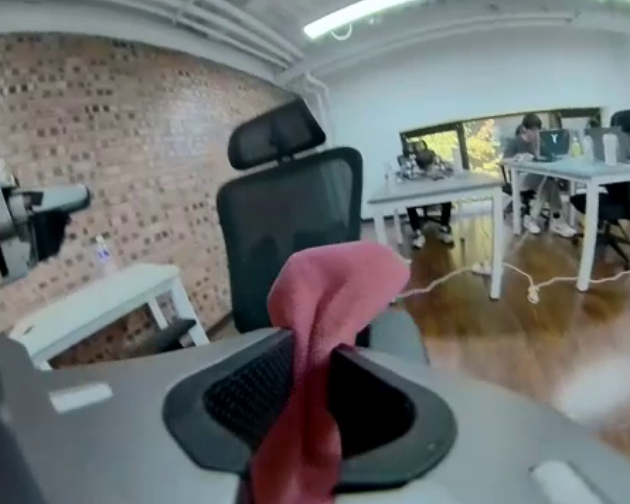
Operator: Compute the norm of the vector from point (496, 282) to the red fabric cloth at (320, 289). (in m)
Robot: 1.478
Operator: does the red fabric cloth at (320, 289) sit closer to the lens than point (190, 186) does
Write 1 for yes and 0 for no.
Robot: 1
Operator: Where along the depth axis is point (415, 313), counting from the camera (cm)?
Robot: 127.4
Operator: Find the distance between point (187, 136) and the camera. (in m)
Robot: 1.336
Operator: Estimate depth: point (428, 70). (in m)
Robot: 2.006
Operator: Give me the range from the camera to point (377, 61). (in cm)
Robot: 217.8
